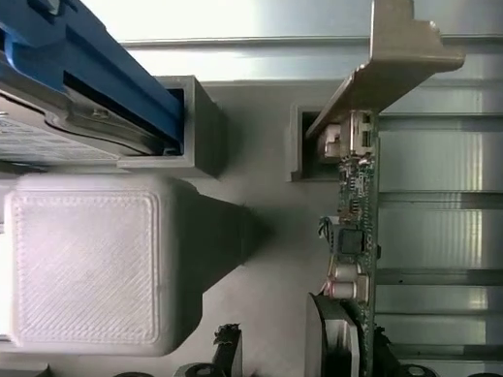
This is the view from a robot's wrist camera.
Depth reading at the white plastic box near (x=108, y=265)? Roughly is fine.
approximately 6 cm
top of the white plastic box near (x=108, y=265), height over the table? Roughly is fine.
approximately 14 cm
